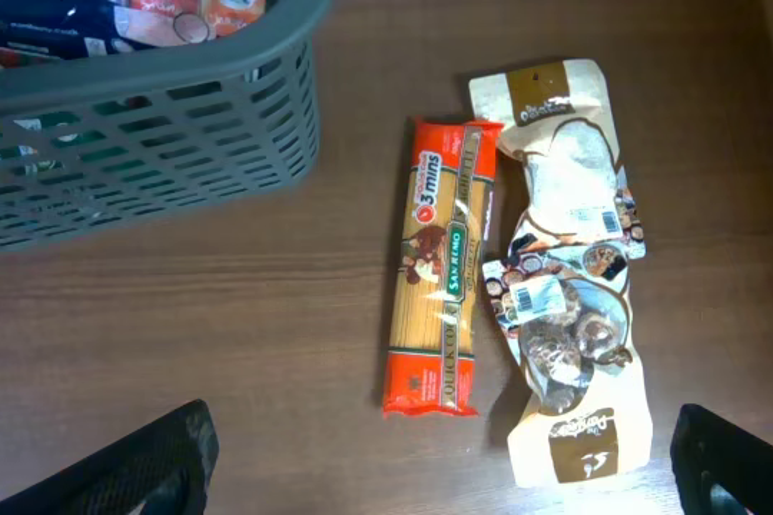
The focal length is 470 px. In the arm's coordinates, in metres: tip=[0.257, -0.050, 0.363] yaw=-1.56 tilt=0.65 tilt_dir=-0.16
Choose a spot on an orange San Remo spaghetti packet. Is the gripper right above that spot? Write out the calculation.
Orange San Remo spaghetti packet: pixel (454, 156)
Where the gripper would land: (398, 372)
Offset right in the image ≈ 0.050 m
Offset up in the image ≈ 0.211 m
Image right, in the arm's axes = (cos(yaw), sin(yaw)) = (cos(-1.56), sin(-1.56)) = (0.011, -1.000)
Image up, in the arm's axes = (-sin(yaw), cos(yaw)) = (1.000, 0.011)
Move = offset right * image right + offset up * image up = 0.050 * (0.011, -1.000) + 0.211 * (1.000, 0.011) = (0.212, -0.048) m
New position = tip + move = (0.257, -0.050) + (0.212, -0.048) = (0.469, -0.098) m
Distance to move = sqrt(0.212^2 + (-0.048)^2) = 0.217 m
Lined up (within 0.02 m)? 0.217 >= 0.02, so no
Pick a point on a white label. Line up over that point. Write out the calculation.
White label: pixel (537, 293)
Where the gripper would land: (398, 372)
Offset right in the image ≈ 0.136 m
Offset up in the image ≈ 0.076 m
Image right, in the arm's axes = (cos(yaw), sin(yaw)) = (cos(-1.56), sin(-1.56)) = (0.011, -1.000)
Image up, in the arm's axes = (-sin(yaw), cos(yaw)) = (1.000, 0.011)
Move = offset right * image right + offset up * image up = 0.136 * (0.011, -1.000) + 0.076 * (1.000, 0.011) = (0.077, -0.135) m
New position = tip + move = (0.257, -0.050) + (0.077, -0.135) = (0.334, -0.185) m
Distance to move = sqrt(0.077^2 + (-0.135)^2) = 0.155 m
Lined up before moving (within 0.02 m)? 0.155 >= 0.02, so no
